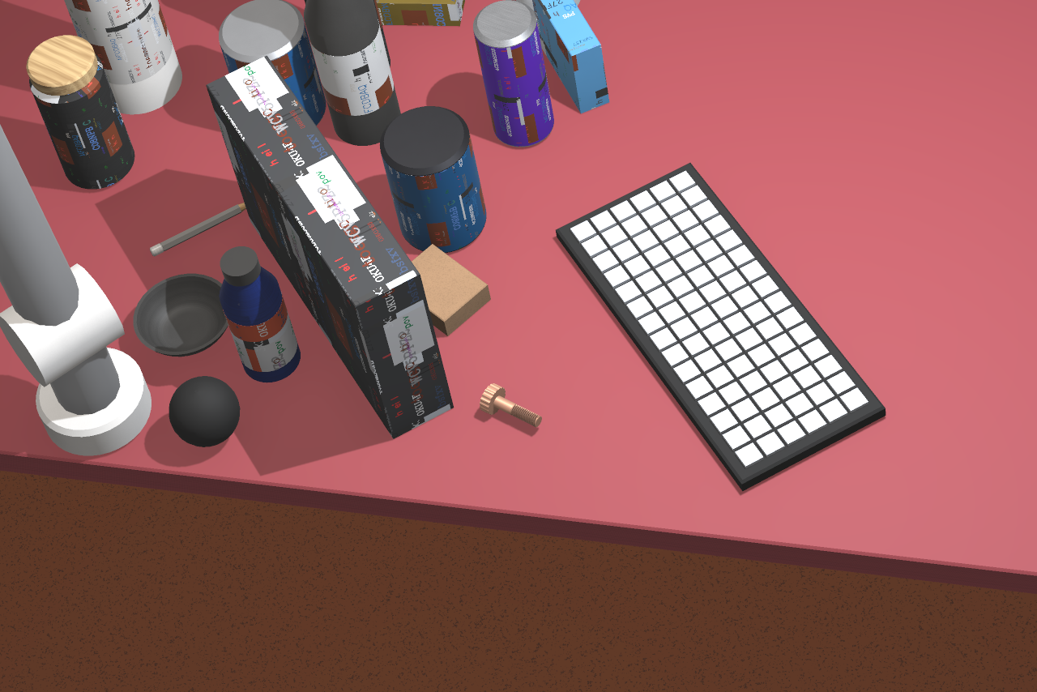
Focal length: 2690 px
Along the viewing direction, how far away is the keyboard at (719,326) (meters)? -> 2.15 metres
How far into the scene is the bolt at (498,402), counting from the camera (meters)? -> 2.13 metres
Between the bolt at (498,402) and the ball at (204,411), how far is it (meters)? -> 0.23 metres
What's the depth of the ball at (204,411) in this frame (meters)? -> 2.12 metres
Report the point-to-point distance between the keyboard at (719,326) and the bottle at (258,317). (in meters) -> 0.37 metres
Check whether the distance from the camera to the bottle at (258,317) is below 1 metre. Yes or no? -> No
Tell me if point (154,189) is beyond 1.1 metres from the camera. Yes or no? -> Yes
